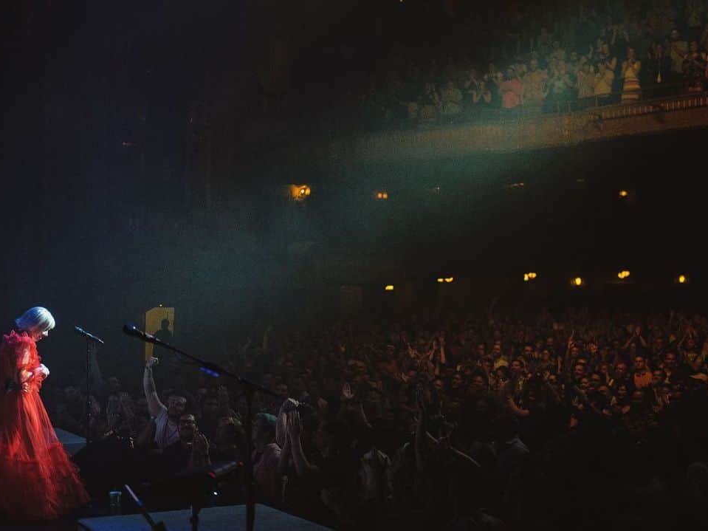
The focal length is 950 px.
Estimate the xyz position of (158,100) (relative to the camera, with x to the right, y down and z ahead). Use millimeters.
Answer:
(-3151, -2664, 15326)

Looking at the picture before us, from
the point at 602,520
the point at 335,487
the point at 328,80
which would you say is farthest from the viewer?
the point at 328,80

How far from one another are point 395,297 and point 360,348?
8532mm

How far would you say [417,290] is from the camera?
22.9 metres

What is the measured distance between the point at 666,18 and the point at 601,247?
5.14 meters

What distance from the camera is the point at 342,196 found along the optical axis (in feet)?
67.0

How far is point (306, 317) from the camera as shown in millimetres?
19781

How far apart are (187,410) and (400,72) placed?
10.4 m

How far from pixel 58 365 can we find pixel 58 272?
142 cm

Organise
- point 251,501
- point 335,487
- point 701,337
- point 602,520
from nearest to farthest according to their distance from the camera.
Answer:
1. point 251,501
2. point 602,520
3. point 335,487
4. point 701,337

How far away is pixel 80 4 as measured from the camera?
13821mm

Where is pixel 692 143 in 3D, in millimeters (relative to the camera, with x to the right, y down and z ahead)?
(5624, -2022, 15667)

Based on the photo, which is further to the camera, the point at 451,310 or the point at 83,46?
the point at 451,310

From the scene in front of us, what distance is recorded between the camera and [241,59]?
58.5 ft

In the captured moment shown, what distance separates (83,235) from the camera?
1407 centimetres

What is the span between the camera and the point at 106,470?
26.9 feet

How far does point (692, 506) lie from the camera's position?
18.4 feet

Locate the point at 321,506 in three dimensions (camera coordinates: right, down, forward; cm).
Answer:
(-24, 176, 691)

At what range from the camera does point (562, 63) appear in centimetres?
1591

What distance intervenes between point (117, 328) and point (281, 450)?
7.66 metres

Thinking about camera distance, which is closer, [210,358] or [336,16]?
[210,358]

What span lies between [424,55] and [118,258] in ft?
25.5

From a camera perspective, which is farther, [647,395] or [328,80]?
[328,80]
